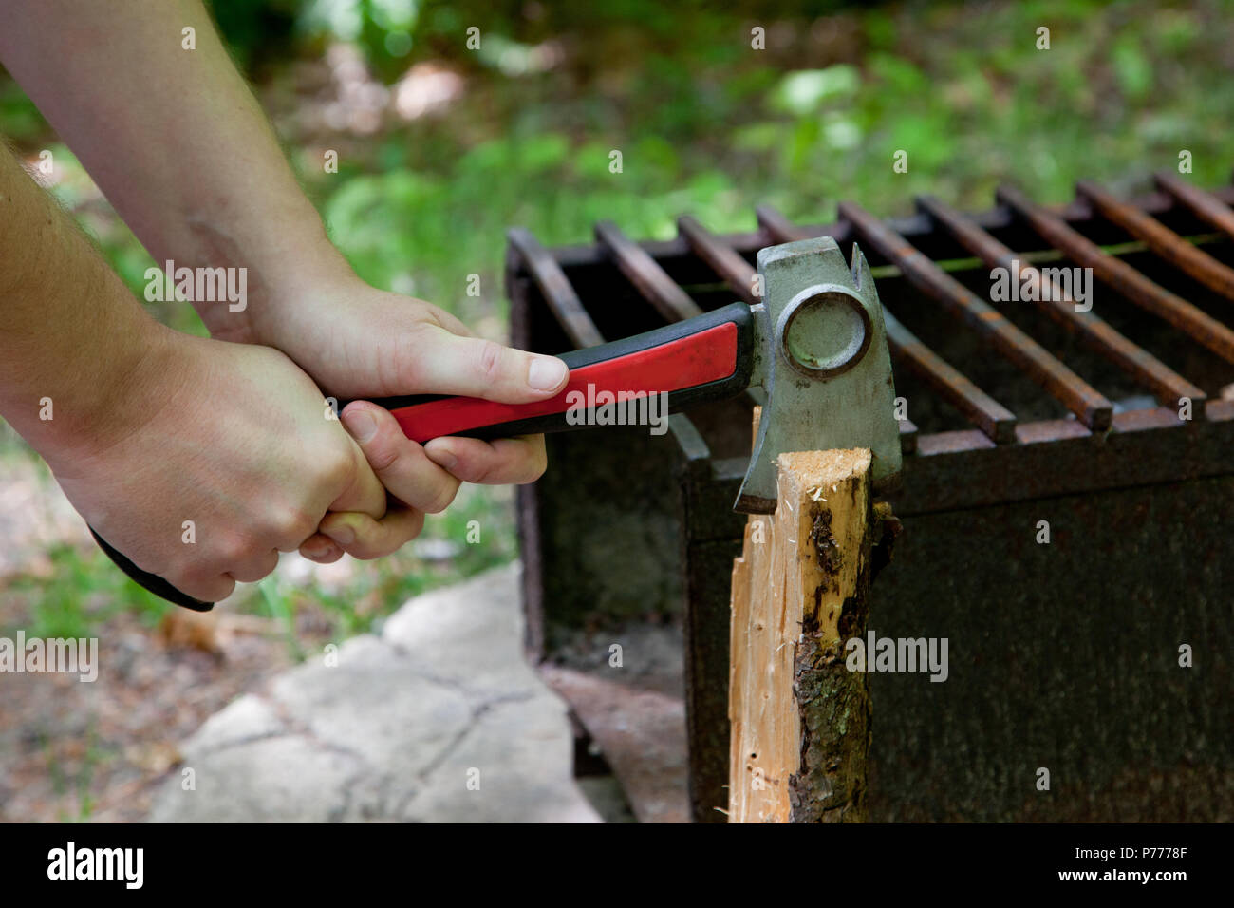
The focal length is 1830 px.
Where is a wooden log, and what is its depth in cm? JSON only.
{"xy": [802, 646], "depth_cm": 82.3}
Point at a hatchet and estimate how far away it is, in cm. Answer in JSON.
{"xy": [708, 361], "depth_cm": 82.1}
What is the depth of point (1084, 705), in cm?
100.7
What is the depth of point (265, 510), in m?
0.855
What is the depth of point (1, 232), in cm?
75.3
